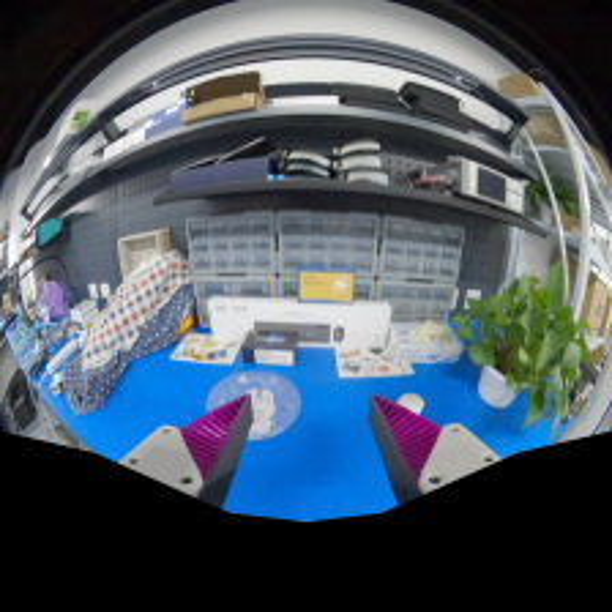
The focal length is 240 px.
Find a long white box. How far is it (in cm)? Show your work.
Pixel: (359, 323)
Edges: (211, 319), (388, 325)
Span in pixels = √((388 - 211)² + (325 - 319)²) = 177 px
Real span ≈ 52.6 cm
Depth = focal length · real span / span in pixels = 240 · 52.6 / 177 = 71.3 cm
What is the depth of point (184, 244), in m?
0.83
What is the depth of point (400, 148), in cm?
63.3
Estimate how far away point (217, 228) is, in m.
0.64
